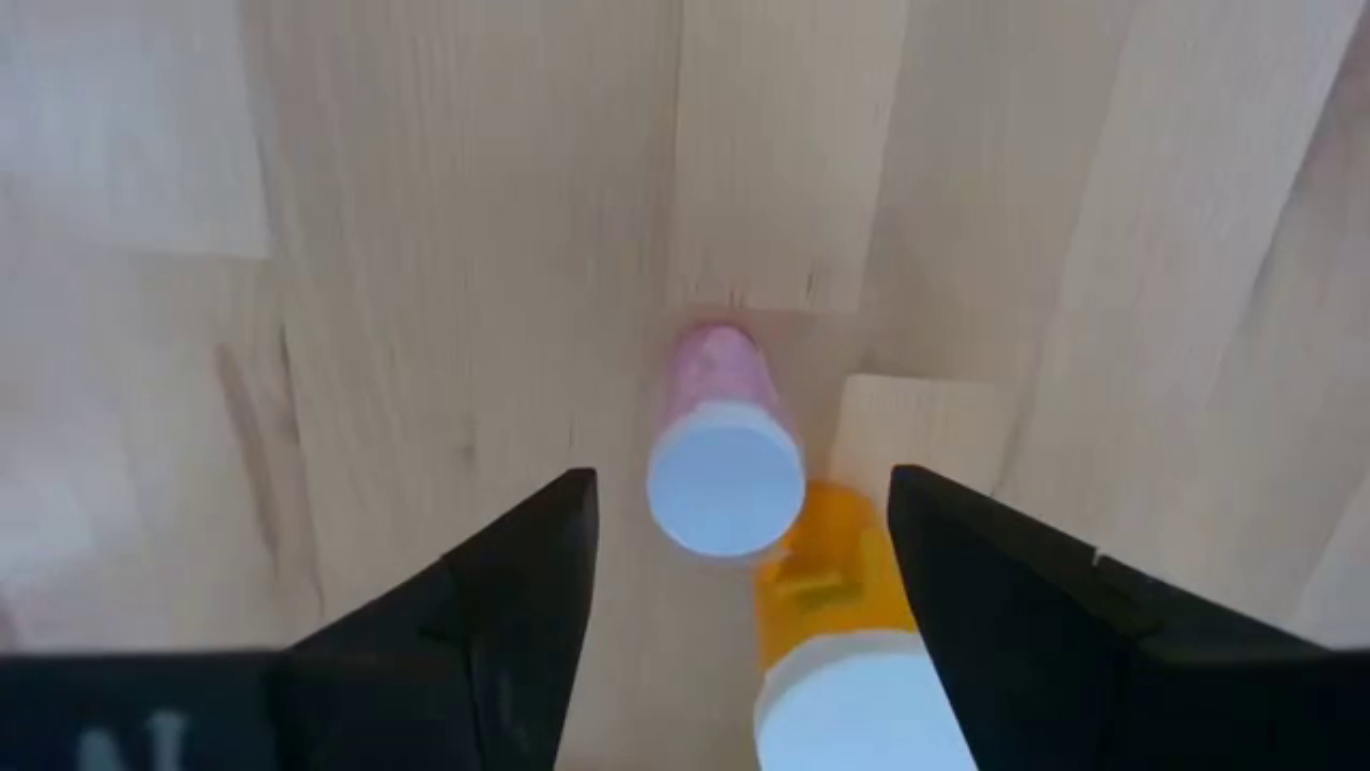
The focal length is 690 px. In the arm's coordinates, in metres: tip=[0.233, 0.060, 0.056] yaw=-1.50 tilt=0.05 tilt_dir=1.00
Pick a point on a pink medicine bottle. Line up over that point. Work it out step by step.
Pink medicine bottle: at (718, 437)
Spot straight below the gripper: (751, 489)
Offset right in the image ≈ -0.005 m
Offset up in the image ≈ 0.008 m
Image right, in the arm's axes = (cos(yaw), sin(yaw)) = (cos(-1.50), sin(-1.50)) = (0.071, -0.997)
Image up, in the arm's axes = (-sin(yaw), cos(yaw)) = (0.997, 0.071)
Move = offset right × image right + offset up × image up = -0.005 × (0.071, -0.997) + 0.008 × (0.997, 0.071) = (0.008, 0.006) m
Goal = tip + move = (0.233, 0.060) + (0.008, 0.006) = (0.241, 0.066) m
Length of the move = √(0.008² + 0.006²) = 0.010 m
Lined up to begin with (within 0.02 m)? 0.010 < 0.02, so yes
